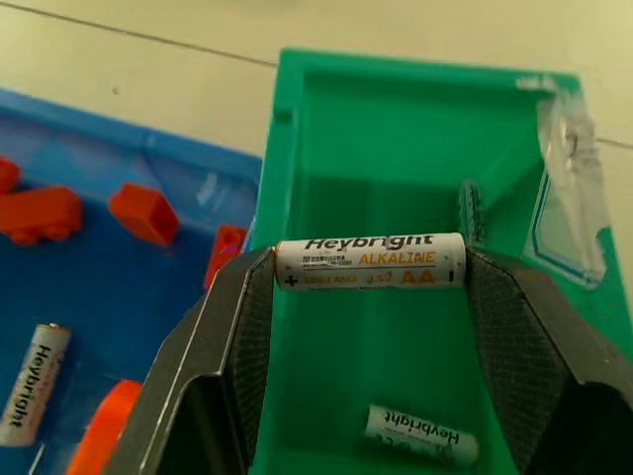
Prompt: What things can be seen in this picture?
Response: There are Heybright batteries, a green bin, a blue bin, some orange-red plastic pieces, a small dark cylinder and two gripper fingers.

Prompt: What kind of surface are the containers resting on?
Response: They are resting on a plain, pale cream surface with a thin dark line across it.

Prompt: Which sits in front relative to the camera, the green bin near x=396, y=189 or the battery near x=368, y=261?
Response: Closer: the battery

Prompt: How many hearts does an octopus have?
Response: Three hearts

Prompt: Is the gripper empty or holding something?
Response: The gripper is closed around an item, holding it sideways between its two fingers.

